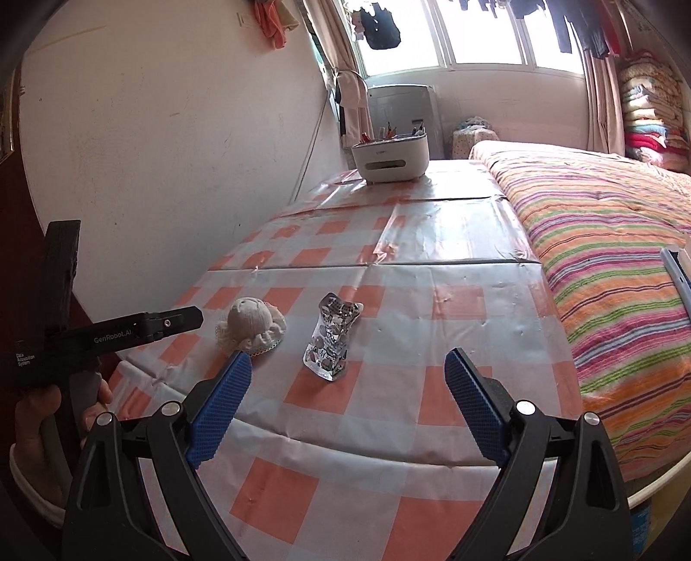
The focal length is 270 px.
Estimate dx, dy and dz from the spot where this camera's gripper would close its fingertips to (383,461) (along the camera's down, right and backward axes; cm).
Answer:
(8.6, 2.4, -2.2)

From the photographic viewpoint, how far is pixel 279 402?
8.37 inches

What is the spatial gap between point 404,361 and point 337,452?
96 millimetres

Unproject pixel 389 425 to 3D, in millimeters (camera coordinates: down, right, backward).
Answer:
(104, 31, -174)

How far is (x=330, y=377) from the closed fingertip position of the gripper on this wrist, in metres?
0.105

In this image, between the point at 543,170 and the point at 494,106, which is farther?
the point at 494,106

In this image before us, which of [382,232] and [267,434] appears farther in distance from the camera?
[382,232]

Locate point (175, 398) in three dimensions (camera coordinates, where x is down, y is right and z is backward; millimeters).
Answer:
(129, -192, -231)

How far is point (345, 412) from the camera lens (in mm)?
192

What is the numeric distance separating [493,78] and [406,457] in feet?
9.008

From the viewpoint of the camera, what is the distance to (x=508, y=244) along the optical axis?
325 millimetres

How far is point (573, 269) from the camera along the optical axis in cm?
25.6

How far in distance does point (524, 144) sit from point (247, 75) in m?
1.243

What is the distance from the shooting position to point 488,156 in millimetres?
867

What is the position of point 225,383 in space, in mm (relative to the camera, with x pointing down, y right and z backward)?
(37, -45, -85)

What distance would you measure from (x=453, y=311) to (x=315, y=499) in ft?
0.695

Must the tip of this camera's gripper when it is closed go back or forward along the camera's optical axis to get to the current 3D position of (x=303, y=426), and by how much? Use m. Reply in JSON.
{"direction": "forward", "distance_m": 0.059}

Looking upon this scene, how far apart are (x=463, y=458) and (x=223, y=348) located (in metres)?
0.253

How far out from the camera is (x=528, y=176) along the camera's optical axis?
556 millimetres

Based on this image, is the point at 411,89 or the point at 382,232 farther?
the point at 411,89

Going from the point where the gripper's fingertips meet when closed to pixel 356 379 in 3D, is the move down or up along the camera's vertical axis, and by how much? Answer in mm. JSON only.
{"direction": "down", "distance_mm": 46}

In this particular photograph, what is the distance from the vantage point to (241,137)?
2.523 ft

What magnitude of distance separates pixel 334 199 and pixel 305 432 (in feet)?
1.936

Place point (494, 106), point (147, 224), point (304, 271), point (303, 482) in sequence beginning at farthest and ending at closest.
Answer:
point (494, 106), point (147, 224), point (304, 271), point (303, 482)

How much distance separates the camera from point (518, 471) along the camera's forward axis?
0.136 feet

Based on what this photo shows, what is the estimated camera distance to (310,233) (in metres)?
0.516

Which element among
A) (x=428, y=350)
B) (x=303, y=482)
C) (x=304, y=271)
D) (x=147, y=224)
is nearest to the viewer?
(x=303, y=482)
